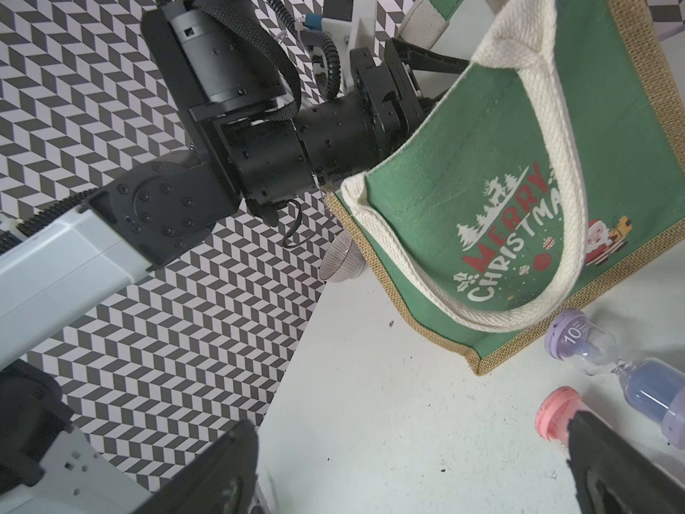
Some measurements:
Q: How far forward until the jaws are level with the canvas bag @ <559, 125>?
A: 10.3 cm along the approach axis.
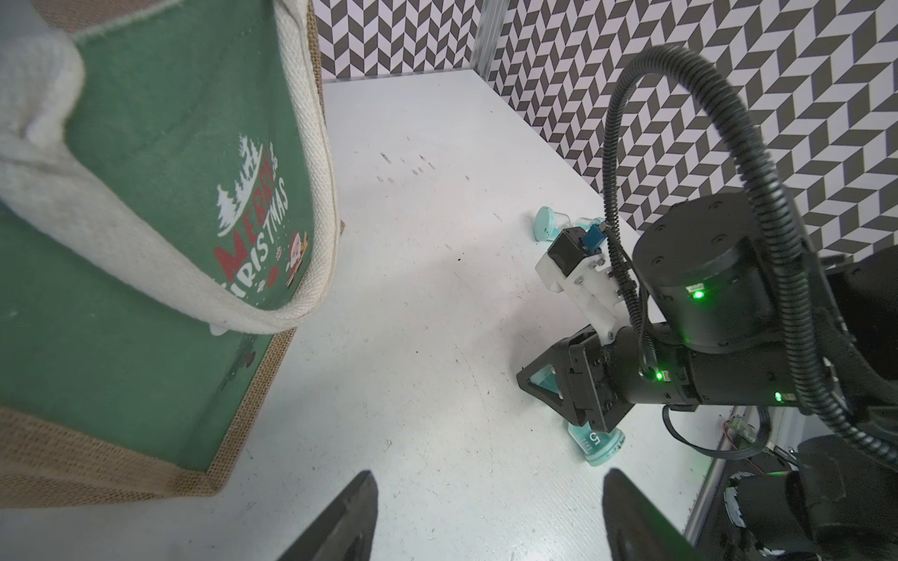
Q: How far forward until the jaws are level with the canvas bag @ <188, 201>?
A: 6.1 cm along the approach axis.
